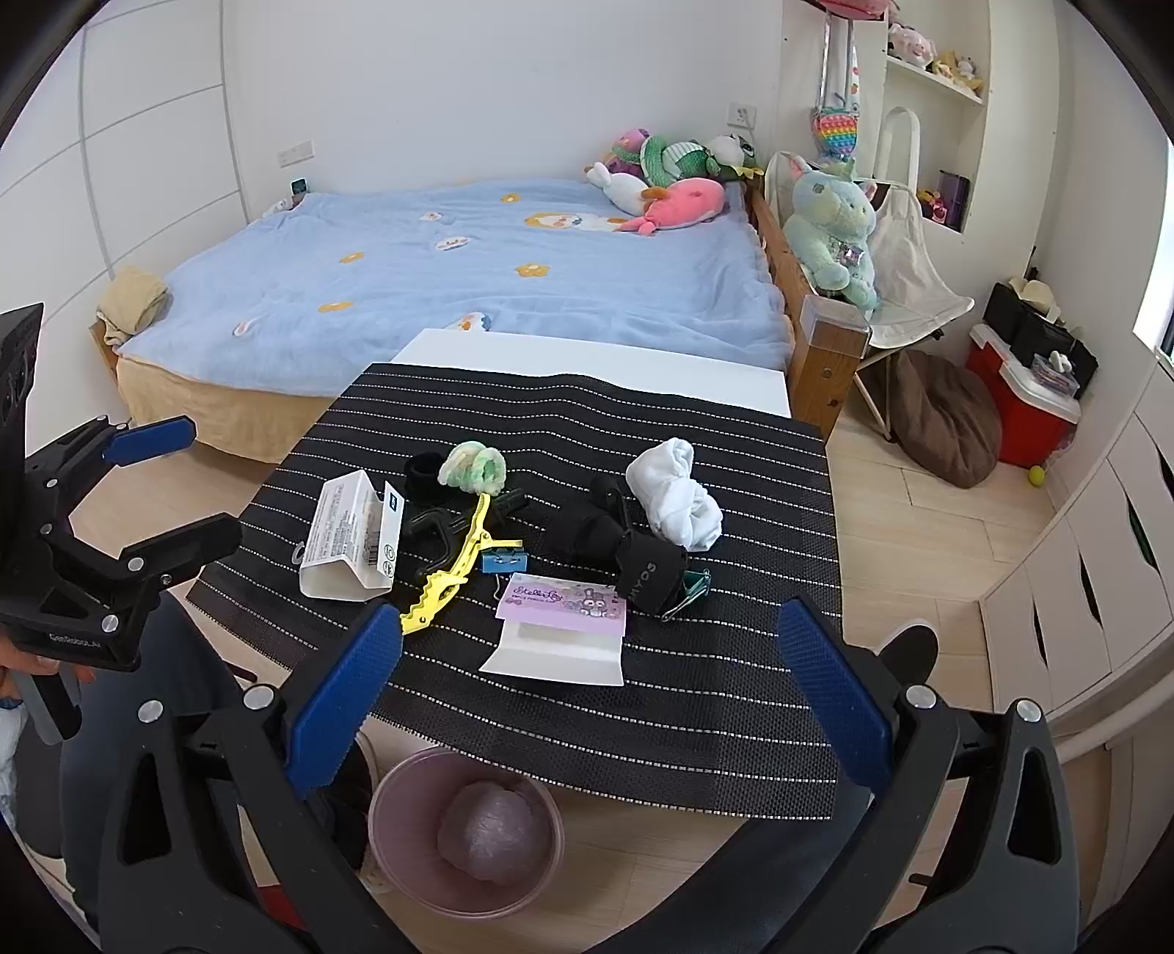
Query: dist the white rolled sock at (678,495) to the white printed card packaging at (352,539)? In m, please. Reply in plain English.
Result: A string stretched from the white rolled sock at (678,495) to the white printed card packaging at (352,539) would measure 0.182m.
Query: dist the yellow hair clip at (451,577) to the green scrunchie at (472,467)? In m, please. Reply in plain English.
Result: A string stretched from the yellow hair clip at (451,577) to the green scrunchie at (472,467) would measure 0.074m.
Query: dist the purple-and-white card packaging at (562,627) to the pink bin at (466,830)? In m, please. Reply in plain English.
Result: A string stretched from the purple-and-white card packaging at (562,627) to the pink bin at (466,830) would measure 0.488m.
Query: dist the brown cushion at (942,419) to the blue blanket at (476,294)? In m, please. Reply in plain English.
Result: A string stretched from the brown cushion at (942,419) to the blue blanket at (476,294) would measure 1.217m.
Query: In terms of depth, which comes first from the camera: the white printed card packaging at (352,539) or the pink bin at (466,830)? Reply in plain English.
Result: Comparing the white printed card packaging at (352,539) and the pink bin at (466,830), the smaller distance from the camera belongs to the white printed card packaging.
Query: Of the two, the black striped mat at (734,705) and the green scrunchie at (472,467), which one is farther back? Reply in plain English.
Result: Of the black striped mat at (734,705) and the green scrunchie at (472,467), the more distant from the viewpoint is the green scrunchie.
